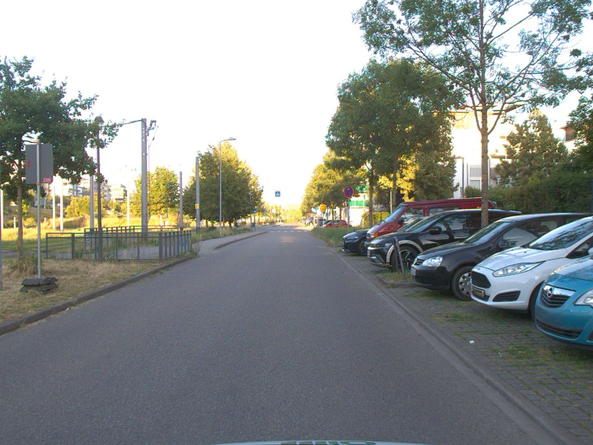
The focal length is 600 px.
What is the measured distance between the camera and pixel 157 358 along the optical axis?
663 centimetres

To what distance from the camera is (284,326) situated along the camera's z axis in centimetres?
846

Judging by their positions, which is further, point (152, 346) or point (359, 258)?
point (359, 258)

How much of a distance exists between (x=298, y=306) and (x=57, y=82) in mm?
9564

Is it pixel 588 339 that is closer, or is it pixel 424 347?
pixel 588 339

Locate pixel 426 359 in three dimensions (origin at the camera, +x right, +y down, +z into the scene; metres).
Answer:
(1.43, 1.44, 6.63)

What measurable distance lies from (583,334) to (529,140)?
5786 cm

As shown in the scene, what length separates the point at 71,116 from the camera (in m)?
15.3

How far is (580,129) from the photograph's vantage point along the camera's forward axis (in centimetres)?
2534

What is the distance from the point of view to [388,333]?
7993 millimetres

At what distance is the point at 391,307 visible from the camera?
10.4 meters

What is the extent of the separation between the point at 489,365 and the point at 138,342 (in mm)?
4151

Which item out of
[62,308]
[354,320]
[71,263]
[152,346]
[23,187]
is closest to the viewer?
[152,346]

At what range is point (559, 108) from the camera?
15.0 metres

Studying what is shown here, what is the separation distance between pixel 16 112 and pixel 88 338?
8.92 m

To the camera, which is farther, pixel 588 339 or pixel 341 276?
pixel 341 276

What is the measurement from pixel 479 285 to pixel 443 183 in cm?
5372

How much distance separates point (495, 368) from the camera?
6.06 m

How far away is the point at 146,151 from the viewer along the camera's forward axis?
31.6 m

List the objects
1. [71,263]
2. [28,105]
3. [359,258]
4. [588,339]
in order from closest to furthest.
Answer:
1. [588,339]
2. [28,105]
3. [71,263]
4. [359,258]

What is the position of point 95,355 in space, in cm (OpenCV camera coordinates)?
(-228, 143, 678)

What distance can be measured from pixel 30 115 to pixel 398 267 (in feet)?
31.4

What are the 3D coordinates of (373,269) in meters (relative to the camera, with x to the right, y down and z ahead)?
(2.24, 1.31, 17.37)
